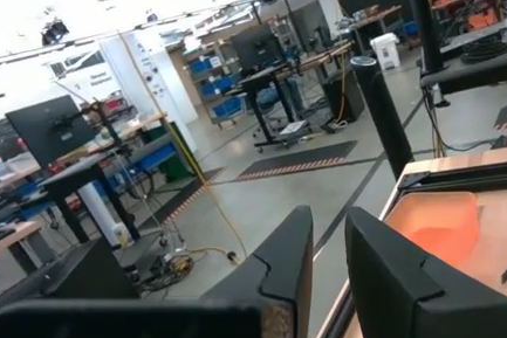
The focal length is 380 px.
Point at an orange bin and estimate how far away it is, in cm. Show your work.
Pixel: (433, 218)
Edge pixels: (406, 195), (477, 238)
Apparent size = √((477 − 406)² + (238 − 195)²) = 83 px
Real size ≈ 13.5 cm
Distance = focal length × real size / apparent size = 380 × 13.5 / 83 = 61.8 cm
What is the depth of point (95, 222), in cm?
335.9
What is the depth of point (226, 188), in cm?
414.1
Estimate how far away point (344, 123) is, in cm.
461.6
